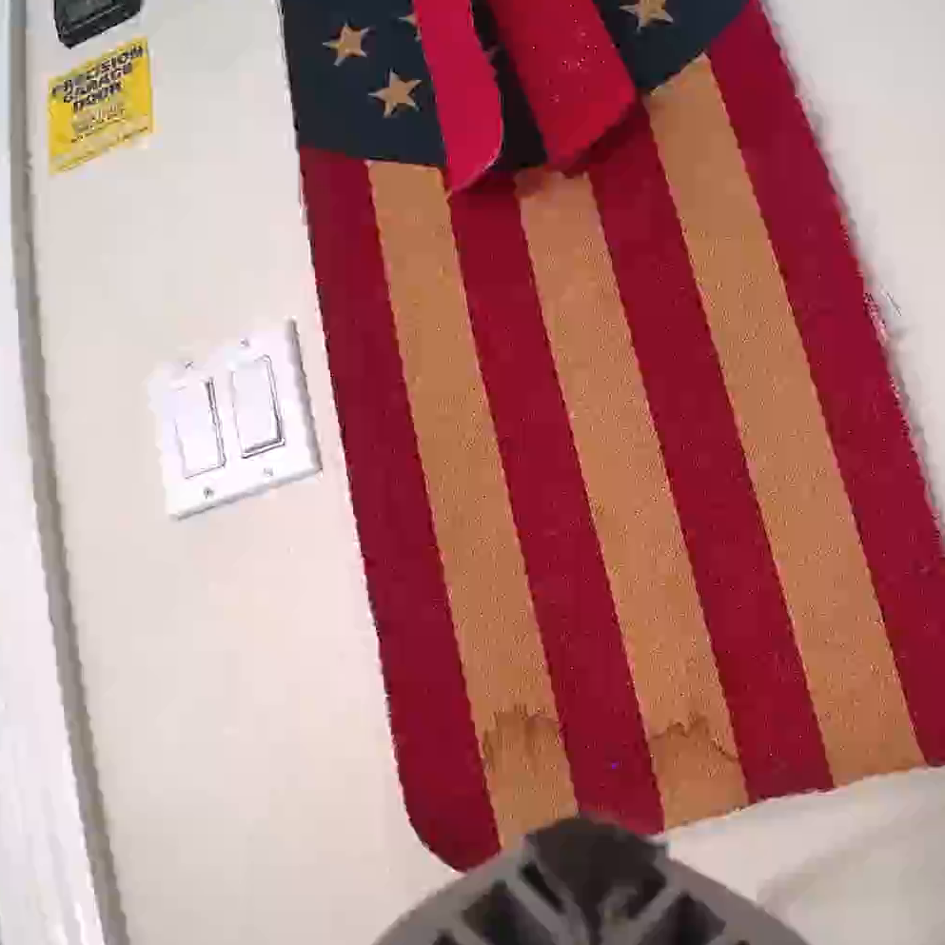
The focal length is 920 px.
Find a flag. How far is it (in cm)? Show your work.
Location: (667, 595)
Edge pixels: (334, 389), (861, 274)
Size in pixels = sqrt((861 - 334)^2 + (389 - 274)^2) = 539 px
Real size ≈ 34.1 cm
Distance = focal length * real size / size in pixels = 920 * 34.1 / 539 = 58.2 cm
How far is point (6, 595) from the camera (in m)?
0.638
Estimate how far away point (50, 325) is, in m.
0.675
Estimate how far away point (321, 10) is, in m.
0.654
